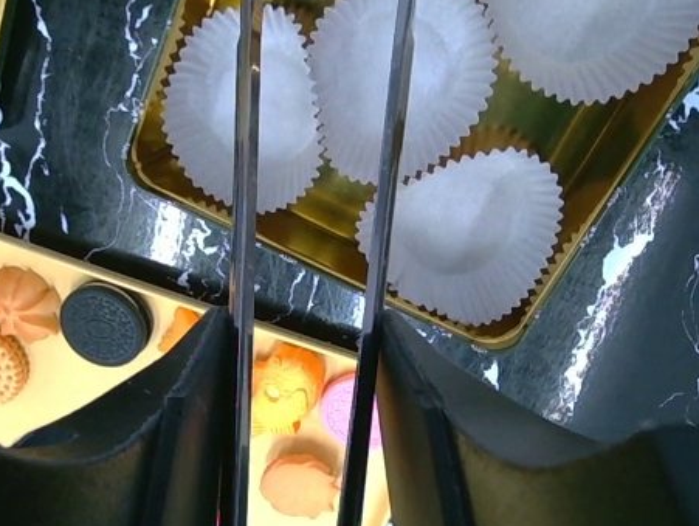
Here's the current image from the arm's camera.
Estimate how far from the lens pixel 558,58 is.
8.6 in
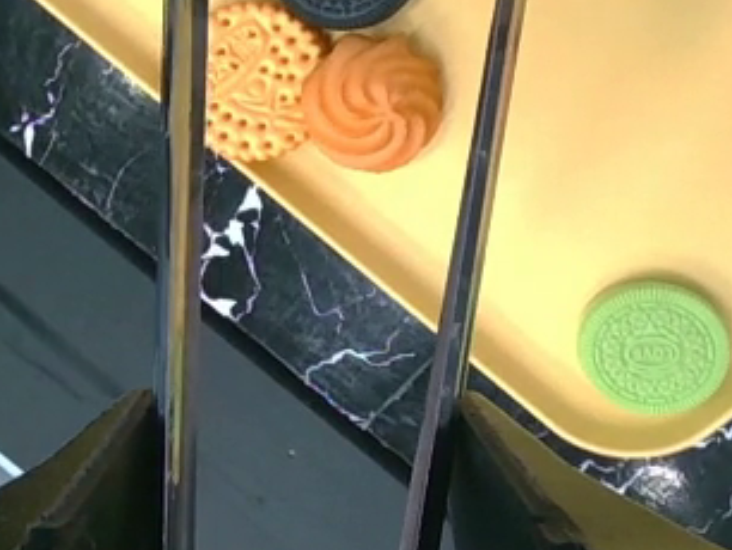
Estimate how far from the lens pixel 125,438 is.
4.6 in
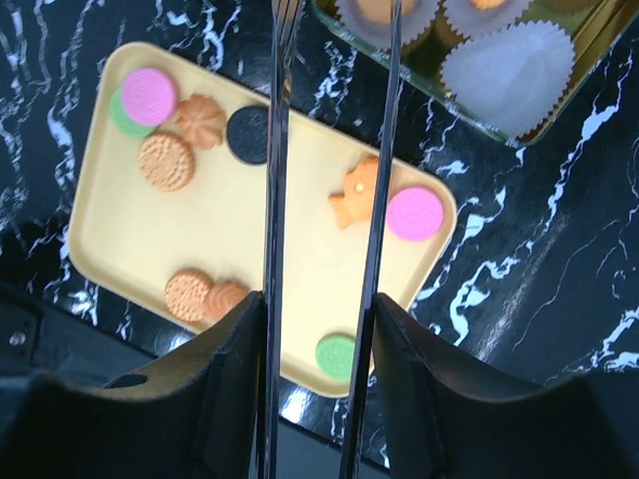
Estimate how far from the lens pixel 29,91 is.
14.7 in
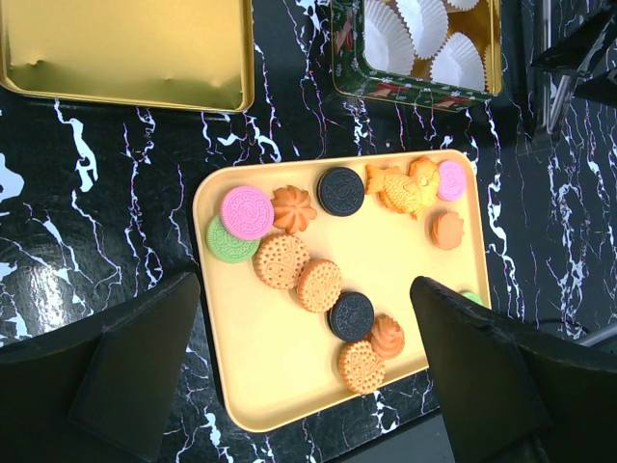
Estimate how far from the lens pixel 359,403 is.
14.4 in
